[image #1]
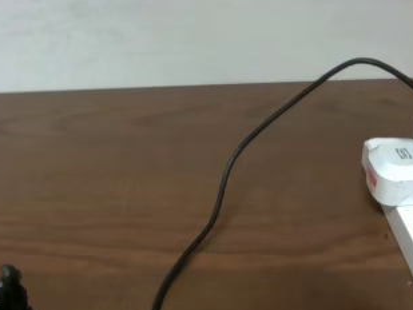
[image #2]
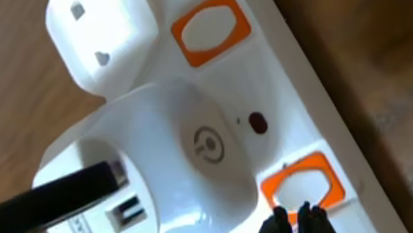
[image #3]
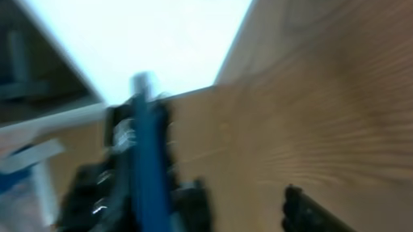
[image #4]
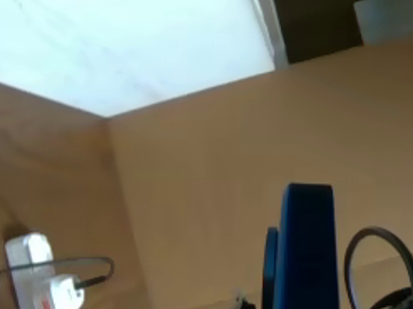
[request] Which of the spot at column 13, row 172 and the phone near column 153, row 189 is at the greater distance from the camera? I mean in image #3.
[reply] The spot at column 13, row 172
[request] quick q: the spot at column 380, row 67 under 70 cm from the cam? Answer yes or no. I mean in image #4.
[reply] No
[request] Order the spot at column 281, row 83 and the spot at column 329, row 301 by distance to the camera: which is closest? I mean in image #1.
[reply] The spot at column 329, row 301
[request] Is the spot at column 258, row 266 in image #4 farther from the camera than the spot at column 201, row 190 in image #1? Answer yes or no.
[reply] Yes
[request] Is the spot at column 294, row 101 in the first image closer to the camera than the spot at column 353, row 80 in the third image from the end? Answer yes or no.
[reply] No
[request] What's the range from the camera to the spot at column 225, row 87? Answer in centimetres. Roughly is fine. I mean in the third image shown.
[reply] 80 cm
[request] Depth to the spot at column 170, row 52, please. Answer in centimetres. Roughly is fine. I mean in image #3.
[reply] 61 cm
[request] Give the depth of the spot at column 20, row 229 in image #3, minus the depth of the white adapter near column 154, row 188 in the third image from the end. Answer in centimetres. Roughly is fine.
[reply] 66 cm
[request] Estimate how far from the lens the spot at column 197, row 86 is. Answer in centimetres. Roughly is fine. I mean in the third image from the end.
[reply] 14 cm
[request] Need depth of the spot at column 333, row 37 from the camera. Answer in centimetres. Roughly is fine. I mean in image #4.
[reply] 107 cm
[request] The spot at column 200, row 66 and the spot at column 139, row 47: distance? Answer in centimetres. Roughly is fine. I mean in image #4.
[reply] 17 cm
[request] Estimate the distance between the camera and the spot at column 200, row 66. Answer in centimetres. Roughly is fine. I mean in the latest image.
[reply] 90 cm
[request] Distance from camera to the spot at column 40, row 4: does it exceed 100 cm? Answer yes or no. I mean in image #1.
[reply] No
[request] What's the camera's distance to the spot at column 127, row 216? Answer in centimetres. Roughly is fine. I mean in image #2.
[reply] 12 cm
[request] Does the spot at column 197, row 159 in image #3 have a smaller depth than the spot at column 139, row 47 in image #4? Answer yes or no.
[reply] No
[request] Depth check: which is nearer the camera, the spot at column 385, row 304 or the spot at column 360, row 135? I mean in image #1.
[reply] The spot at column 385, row 304
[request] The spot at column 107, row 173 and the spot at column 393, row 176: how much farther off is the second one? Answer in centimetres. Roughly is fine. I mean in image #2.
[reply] 2 cm
